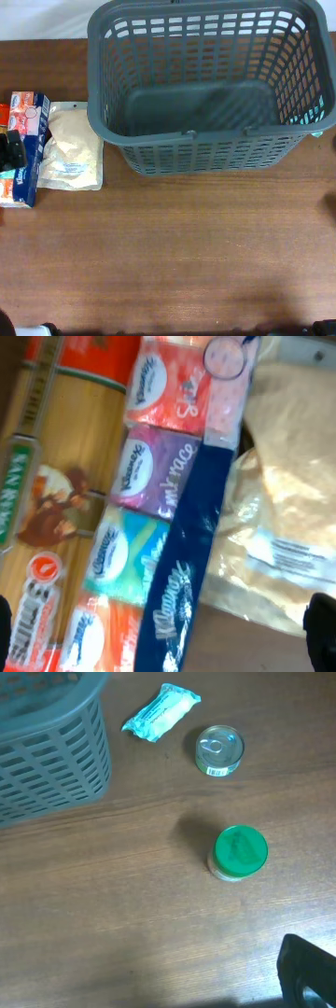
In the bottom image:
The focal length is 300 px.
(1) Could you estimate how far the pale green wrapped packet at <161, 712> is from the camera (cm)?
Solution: 50.2 cm
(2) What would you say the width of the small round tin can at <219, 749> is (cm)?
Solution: 7.4 cm
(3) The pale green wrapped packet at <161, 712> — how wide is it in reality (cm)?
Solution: 5.5 cm
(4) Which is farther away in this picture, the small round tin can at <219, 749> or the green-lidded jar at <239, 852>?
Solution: The small round tin can
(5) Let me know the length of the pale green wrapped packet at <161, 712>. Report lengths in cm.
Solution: 11.5 cm
